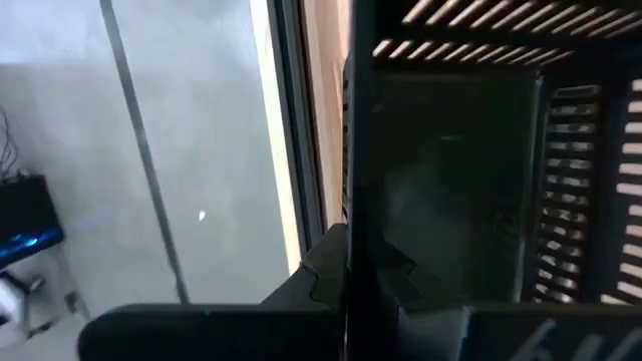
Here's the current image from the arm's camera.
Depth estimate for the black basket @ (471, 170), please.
0.19 m
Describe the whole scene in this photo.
A dark slatted container, like a plastic basket or crate, fills much of the right side, with light showing through its slots. On the left is a pale grey, shiny surface crossed by a dark line, with a black object showing a blue glow at the far left edge. Dark gripper parts stretch across the bottom of the view.
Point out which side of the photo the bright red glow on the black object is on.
The glow is blue, not red; it's on the left.
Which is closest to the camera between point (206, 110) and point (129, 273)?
point (206, 110)
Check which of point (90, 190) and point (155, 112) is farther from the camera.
point (90, 190)
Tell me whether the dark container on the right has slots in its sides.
Yes, it has rows of slots.
